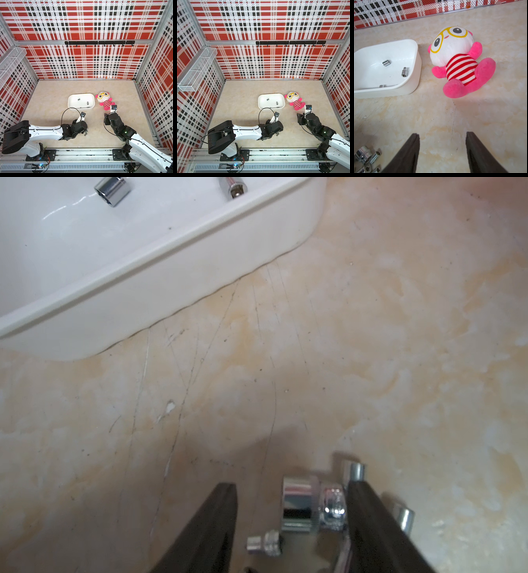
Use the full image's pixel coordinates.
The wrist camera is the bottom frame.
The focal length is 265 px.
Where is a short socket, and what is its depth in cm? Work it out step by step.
Position in the image: (113, 189)
Opposite edges: (103, 198), (123, 177)
Apparent size = √((123 - 103)² + (198 - 177)²) = 29 px
Actual size ≈ 2.3 cm
Depth = focal length · actual size / apparent size = 265 · 2.3 / 29 = 21.0 cm
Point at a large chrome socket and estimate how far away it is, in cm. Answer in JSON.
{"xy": [299, 505], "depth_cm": 12.3}
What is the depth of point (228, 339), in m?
0.177
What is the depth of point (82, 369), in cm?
17.9
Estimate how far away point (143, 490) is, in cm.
15.1
